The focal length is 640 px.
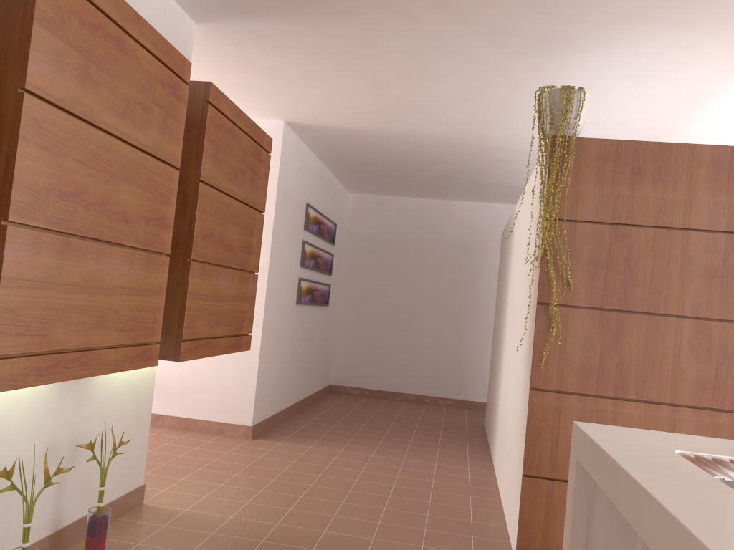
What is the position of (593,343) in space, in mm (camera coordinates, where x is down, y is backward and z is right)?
(316, -2932, 1046)

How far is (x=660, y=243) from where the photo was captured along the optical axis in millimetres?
2918

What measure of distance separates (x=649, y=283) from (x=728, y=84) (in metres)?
1.38

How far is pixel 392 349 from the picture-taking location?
7780mm

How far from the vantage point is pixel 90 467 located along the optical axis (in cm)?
273

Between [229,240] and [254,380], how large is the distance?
2.09 meters

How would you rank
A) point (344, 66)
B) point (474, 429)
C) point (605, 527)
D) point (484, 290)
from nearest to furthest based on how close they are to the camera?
point (605, 527) < point (344, 66) < point (474, 429) < point (484, 290)

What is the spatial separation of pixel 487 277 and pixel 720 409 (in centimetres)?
485

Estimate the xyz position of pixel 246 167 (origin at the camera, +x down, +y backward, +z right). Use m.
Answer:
(-0.55, -3.24, -0.61)

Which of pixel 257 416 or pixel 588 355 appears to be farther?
pixel 257 416

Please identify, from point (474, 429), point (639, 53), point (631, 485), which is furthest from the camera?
point (474, 429)

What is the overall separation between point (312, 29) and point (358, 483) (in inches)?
105

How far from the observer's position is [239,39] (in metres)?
3.49

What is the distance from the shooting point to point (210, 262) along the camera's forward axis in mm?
2880

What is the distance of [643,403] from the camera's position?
2885mm

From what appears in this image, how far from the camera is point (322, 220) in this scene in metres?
6.63

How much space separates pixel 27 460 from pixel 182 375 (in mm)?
2702

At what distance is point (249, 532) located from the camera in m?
2.98

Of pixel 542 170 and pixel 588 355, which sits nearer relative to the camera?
pixel 588 355

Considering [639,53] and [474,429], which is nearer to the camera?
[639,53]

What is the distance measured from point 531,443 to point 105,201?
2106 mm

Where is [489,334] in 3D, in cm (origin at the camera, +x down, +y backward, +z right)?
(71, -763, 147)

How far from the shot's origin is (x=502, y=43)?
3.21 meters
